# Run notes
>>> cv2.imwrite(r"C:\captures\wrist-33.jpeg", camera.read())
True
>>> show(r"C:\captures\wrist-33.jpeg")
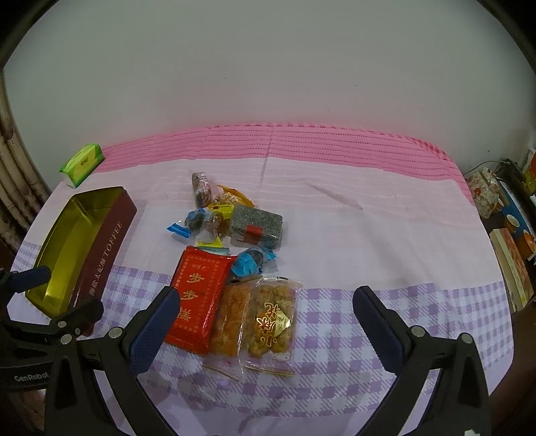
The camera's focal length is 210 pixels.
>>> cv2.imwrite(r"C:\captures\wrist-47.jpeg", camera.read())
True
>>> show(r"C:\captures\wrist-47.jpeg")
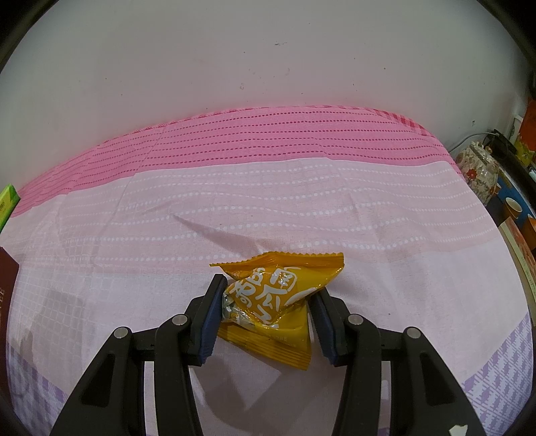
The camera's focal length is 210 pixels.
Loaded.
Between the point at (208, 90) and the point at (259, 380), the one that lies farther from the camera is the point at (208, 90).
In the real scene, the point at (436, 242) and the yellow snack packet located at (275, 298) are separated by 18 centimetres, point to point.
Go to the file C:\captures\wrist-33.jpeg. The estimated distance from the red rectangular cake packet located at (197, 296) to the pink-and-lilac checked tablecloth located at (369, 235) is 24 centimetres.
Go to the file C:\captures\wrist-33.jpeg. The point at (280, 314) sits 19 centimetres from the camera.
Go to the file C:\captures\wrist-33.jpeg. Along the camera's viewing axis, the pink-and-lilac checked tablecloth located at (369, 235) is 27 centimetres out.
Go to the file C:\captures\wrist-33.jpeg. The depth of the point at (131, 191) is 34 centimetres.
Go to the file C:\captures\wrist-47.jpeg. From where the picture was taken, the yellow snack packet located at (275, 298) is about 9 centimetres away.
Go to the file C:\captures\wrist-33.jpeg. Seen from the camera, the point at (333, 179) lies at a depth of 35 centimetres.
